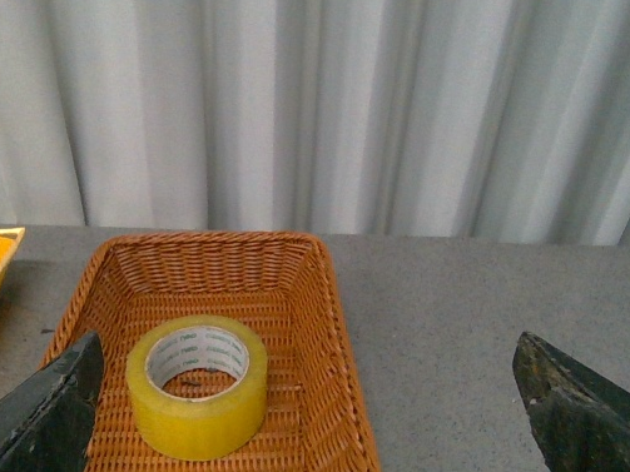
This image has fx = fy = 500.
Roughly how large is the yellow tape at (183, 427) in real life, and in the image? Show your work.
Real size: about 11.6 cm
Edge pixels: (196, 316), (196, 460)
Size in the image = 460 - 316 = 144 px
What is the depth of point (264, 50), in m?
0.57
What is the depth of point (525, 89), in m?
0.62
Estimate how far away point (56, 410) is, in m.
0.08
